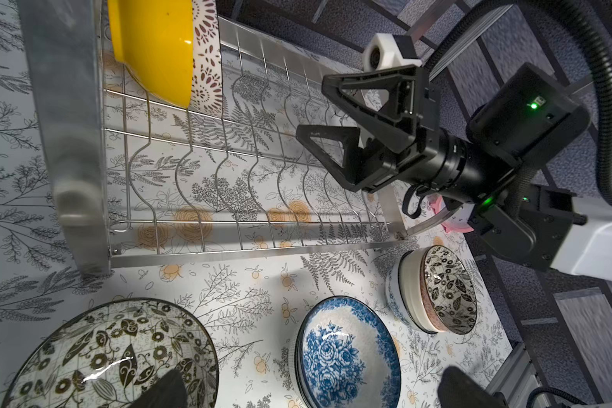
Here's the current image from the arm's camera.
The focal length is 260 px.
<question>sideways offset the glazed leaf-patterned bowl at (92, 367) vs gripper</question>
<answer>16.5 centimeters to the left</answer>
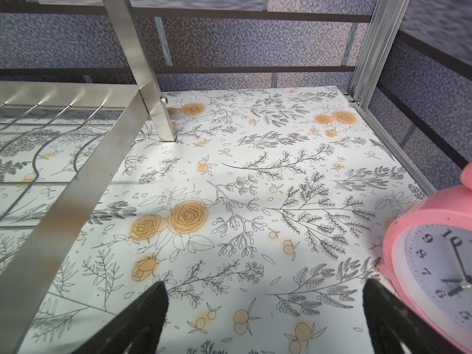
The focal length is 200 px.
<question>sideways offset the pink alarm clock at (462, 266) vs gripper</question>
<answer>12.8 centimeters to the right</answer>
